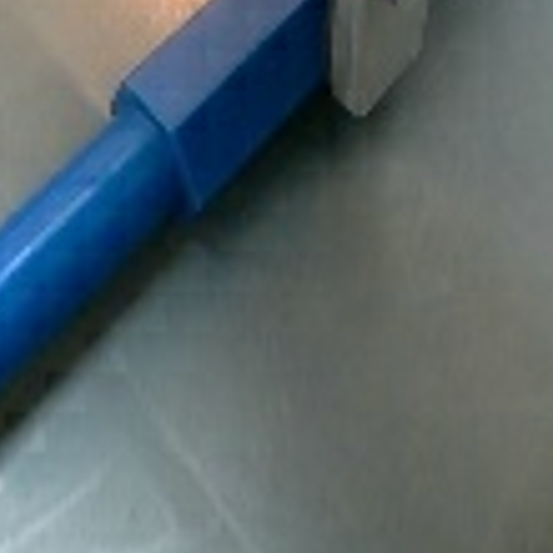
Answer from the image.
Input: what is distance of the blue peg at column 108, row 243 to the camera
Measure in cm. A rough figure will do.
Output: 13 cm.
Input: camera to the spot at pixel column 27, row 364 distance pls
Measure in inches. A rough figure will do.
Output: 5 in.
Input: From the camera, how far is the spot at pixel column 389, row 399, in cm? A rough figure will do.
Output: 13 cm.
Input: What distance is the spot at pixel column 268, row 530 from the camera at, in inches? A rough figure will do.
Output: 5 in.
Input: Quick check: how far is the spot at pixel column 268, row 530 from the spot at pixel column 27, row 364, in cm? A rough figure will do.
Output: 4 cm.
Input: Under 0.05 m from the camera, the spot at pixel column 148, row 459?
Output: Nope.
